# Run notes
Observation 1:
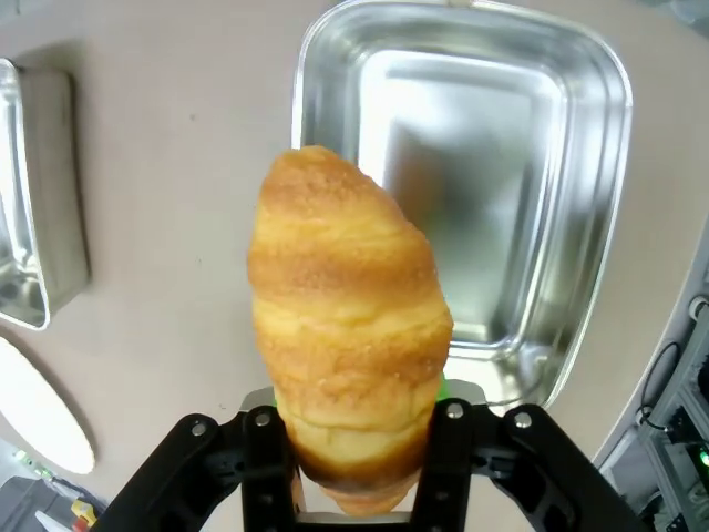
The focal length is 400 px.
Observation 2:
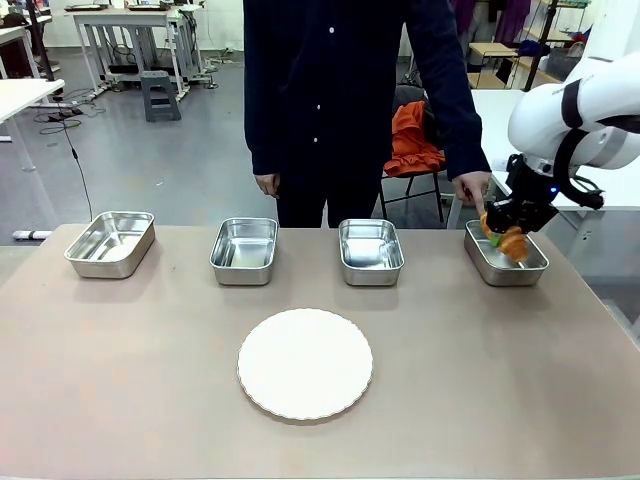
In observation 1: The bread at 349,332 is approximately 1.9 inches in width.
